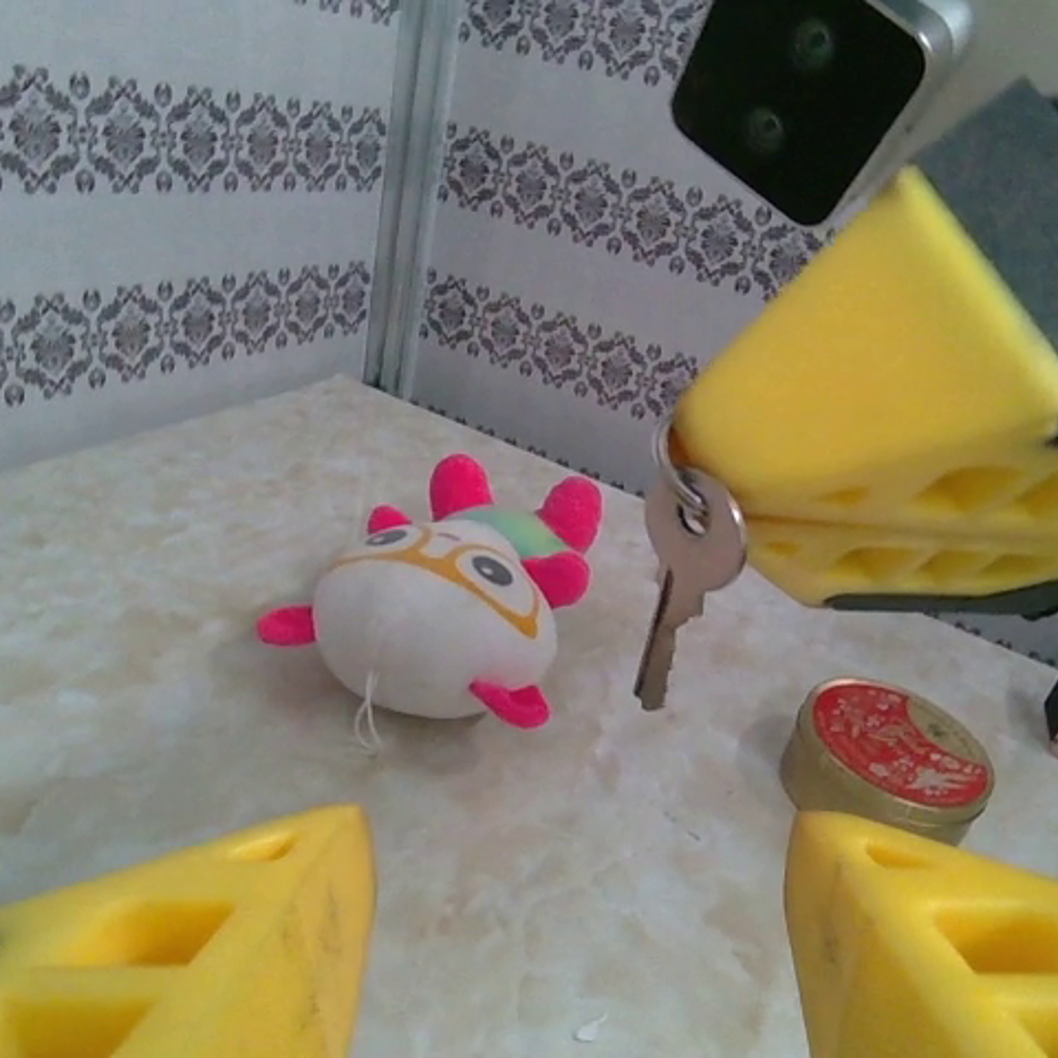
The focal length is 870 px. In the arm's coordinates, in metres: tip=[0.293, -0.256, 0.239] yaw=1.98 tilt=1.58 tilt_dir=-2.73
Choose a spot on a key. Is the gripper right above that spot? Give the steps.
Key: pixel (699, 549)
Spot straight below the gripper: below the picture
Offset right in the picture ≈ 0.008 m
Offset up in the picture ≈ 0.021 m
Picture right, in the arm's axes = (cos(yaw), sin(yaw)) = (cos(1.98), sin(1.98)) = (-0.398, 0.917)
Picture up, in the arm's axes = (-sin(yaw), cos(yaw)) = (-0.917, -0.398)
Move = offset right × picture right + offset up × picture up = 0.008 × (-0.398, 0.917) + 0.021 × (-0.917, -0.398) = (-0.022, -0.001) m
Target = tip + move = (0.293, -0.256) + (-0.022, -0.001) = (0.271, -0.257) m
Length of the move = √((-0.022)² + (-0.001)²) = 0.022 m
Lined up (within 0.02 m)? 0.022 ≥ 0.02, so no
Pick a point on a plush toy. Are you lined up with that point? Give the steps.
Plush toy: pixel (428, 618)
Spot straight below the gripper: below the picture
Offset right in the picture ≈ -0.039 m
Offset up in the picture ≈ 0.269 m
Picture right, in the arm's axes = (cos(yaw), sin(yaw)) = (cos(1.98), sin(1.98)) = (-0.398, 0.917)
Picture up, in the arm's axes = (-sin(yaw), cos(yaw)) = (-0.917, -0.398)
Move = offset right × picture right + offset up × picture up = -0.039 × (-0.398, 0.917) + 0.269 × (-0.917, -0.398) = (-0.231, -0.143) m
Target = tip + move = (0.293, -0.256) + (-0.231, -0.143) = (0.062, -0.399) m
Length of the move = √((-0.231)² + (-0.143)²) = 0.272 m
Lined up (within 0.02 m)? 0.272 ≥ 0.02, so no
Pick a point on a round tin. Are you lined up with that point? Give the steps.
Round tin: pixel (876, 750)
Spot straight below the gripper: below the picture
Offset right in the picture ≈ 0.188 m
Offset up in the picture ≈ 0.273 m
Picture right, in the arm's axes = (cos(yaw), sin(yaw)) = (cos(1.98), sin(1.98)) = (-0.398, 0.917)
Picture up, in the arm's axes = (-sin(yaw), cos(yaw)) = (-0.917, -0.398)
Move = offset right × picture right + offset up × picture up = 0.188 × (-0.398, 0.917) + 0.273 × (-0.917, -0.398) = (-0.325, 0.064) m
Target = tip + move = (0.293, -0.256) + (-0.325, 0.064) = (-0.032, -0.192) m
Length of the move = √((-0.325)² + 0.064²) = 0.331 m
Lined up (within 0.02 m)? 0.331 ≥ 0.02, so no
